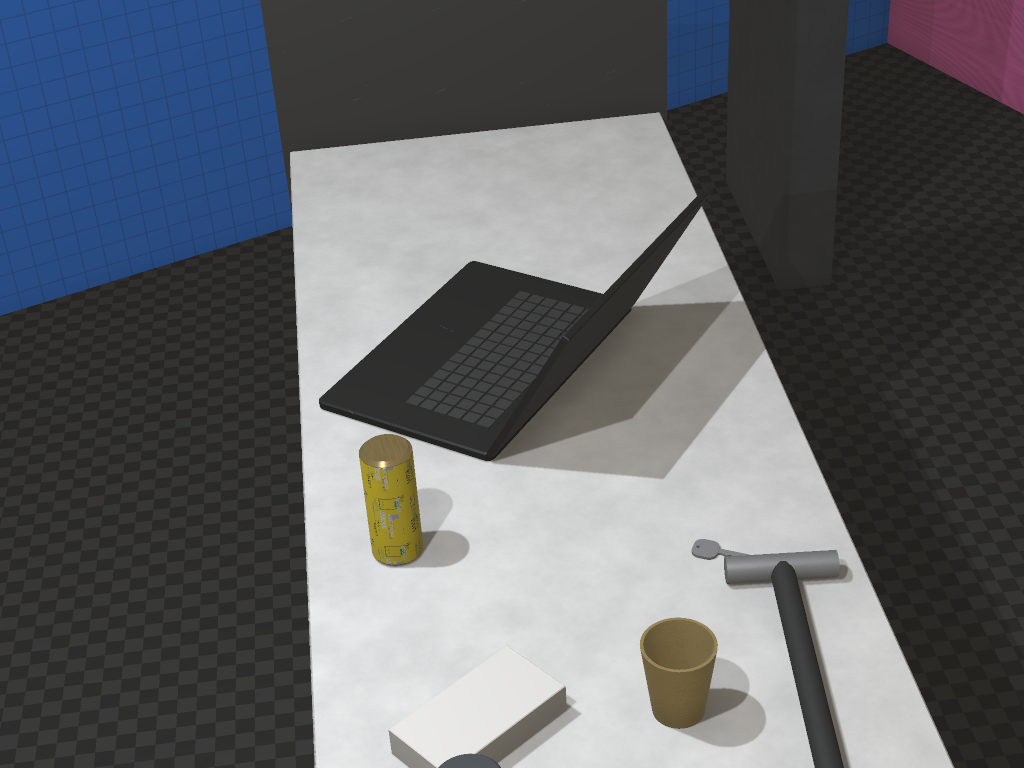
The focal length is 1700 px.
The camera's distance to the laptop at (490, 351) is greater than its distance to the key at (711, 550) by 1.0 ft.
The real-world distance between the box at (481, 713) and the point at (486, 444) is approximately 1.4 ft.
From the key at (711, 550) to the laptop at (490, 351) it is 1.4 ft.
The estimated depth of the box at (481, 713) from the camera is 5.0 ft.
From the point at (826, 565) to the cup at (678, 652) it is 0.7 ft.
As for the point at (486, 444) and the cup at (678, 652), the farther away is the point at (486, 444).
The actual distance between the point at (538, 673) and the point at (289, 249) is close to 8.7 ft.
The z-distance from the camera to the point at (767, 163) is 12.4 ft.
